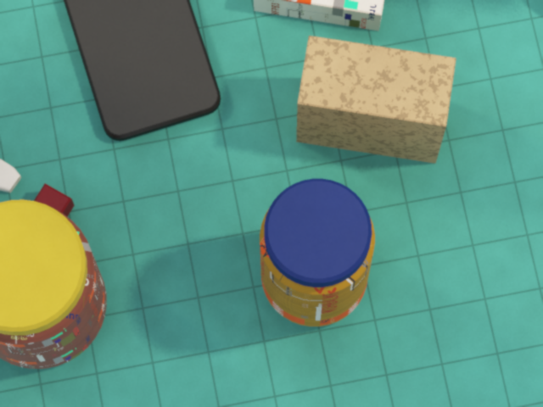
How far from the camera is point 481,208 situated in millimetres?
1145

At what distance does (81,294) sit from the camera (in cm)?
104.3

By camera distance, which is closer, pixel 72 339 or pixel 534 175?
pixel 72 339

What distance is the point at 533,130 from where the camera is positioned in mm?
1157

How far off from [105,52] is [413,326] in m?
0.246

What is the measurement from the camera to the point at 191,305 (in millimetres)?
1131

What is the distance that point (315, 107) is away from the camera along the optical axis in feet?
3.556

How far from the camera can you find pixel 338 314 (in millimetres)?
1101

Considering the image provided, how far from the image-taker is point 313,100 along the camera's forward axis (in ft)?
3.552

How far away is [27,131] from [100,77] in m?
0.054

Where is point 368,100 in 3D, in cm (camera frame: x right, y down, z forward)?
(5.4, -5.8, 108.3)

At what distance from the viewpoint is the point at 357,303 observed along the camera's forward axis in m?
1.116

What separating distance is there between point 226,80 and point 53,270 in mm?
197

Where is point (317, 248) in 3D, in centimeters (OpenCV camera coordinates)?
(2.4, 2.4, 102.2)

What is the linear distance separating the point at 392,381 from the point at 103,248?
187mm

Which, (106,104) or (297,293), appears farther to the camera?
(106,104)
